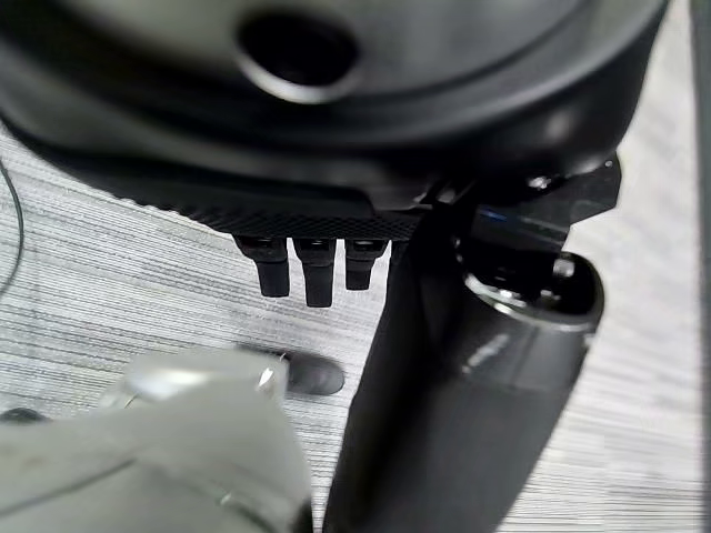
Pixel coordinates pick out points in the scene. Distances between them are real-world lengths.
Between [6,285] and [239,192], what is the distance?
24.99 inches

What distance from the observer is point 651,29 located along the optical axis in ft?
0.148

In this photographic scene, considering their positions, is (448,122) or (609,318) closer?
(448,122)

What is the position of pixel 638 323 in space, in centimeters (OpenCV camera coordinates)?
(72.9, 12.0, 92.0)

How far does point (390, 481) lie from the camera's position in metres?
0.077

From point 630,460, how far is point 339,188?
1.199 m

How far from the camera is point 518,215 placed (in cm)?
6.3

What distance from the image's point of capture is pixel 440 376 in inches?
2.53

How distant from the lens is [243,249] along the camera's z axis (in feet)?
0.379

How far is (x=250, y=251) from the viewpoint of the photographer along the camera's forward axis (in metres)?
0.117

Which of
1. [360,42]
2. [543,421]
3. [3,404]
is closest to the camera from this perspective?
[360,42]

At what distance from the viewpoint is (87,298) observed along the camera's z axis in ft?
1.635

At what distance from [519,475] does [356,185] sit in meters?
0.067

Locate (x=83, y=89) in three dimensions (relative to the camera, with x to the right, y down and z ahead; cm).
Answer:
(-3.9, -2.6, 4.5)

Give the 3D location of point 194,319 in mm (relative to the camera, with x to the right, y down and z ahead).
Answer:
(-282, 63, 538)

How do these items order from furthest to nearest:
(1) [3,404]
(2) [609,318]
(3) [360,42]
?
(2) [609,318]
(1) [3,404]
(3) [360,42]

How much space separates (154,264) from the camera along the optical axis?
1.720 feet

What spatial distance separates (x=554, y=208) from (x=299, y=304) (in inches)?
21.69

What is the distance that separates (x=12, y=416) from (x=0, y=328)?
127 mm

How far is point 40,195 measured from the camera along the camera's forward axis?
483mm

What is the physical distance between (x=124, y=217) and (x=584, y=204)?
2.027 feet

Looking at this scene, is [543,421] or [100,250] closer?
[543,421]
